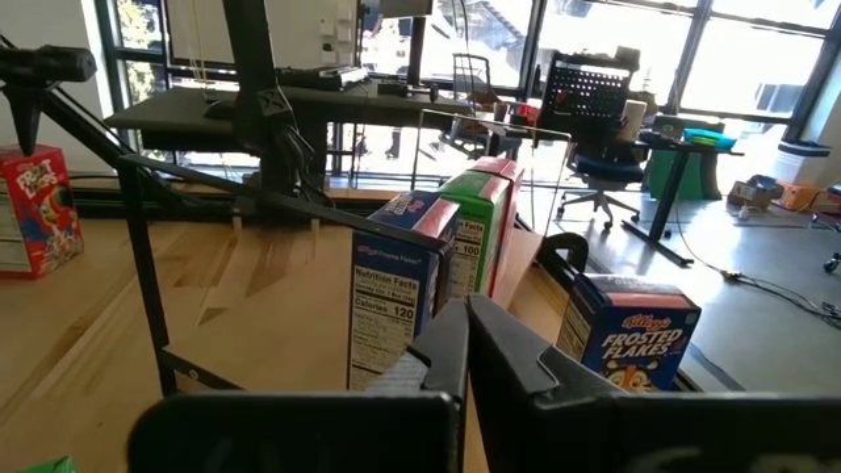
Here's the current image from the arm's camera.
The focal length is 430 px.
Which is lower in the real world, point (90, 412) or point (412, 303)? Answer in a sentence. It's point (90, 412).
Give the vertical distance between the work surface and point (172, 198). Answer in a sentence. Its height is 3.0 cm.
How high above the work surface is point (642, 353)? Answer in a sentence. It's 8.7 cm up.
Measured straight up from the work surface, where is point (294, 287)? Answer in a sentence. It's 4.5 cm up.
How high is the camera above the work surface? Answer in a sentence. It's 25.6 cm up.
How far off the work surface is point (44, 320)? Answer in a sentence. Its height is 0.0 cm.
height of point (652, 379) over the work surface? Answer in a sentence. Its height is 6.5 cm.
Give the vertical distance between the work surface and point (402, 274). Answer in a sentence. Its height is 15.0 cm.
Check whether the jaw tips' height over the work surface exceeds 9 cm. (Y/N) Y
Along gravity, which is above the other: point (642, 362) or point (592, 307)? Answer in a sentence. Point (592, 307) is higher.
